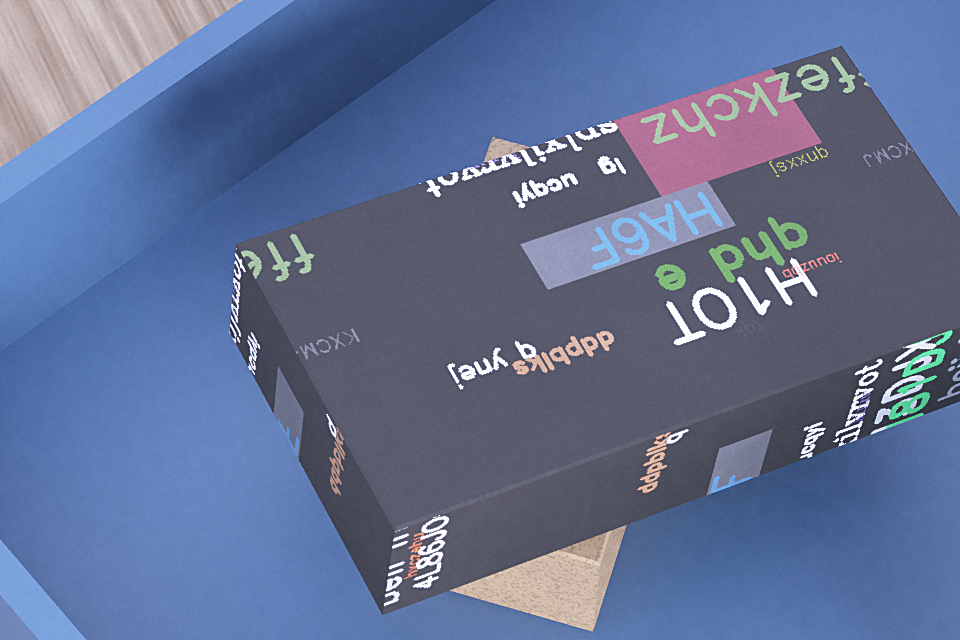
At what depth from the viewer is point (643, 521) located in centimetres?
97.4

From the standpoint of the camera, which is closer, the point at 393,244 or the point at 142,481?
the point at 393,244

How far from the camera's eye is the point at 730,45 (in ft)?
3.431

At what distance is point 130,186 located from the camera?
38.52 inches

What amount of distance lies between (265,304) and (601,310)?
0.275 feet

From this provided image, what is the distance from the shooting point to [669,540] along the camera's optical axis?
3.187ft

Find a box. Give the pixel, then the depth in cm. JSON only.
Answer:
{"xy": [605, 324], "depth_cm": 89.2}

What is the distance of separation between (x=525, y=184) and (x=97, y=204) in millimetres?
129

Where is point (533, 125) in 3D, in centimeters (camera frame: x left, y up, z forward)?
(-1.5, 5.6, 103.2)

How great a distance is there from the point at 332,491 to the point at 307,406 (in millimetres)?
22

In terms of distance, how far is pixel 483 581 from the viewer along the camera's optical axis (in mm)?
951

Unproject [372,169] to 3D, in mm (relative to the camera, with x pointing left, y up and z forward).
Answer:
(31, 43, 1025)

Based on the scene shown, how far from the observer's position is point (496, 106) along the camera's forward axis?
3.396 ft

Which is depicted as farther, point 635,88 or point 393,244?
point 635,88

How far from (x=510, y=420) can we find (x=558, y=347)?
2.6 cm

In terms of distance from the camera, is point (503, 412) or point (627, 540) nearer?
point (503, 412)

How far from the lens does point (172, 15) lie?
3.450ft

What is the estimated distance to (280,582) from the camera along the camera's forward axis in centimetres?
96.4
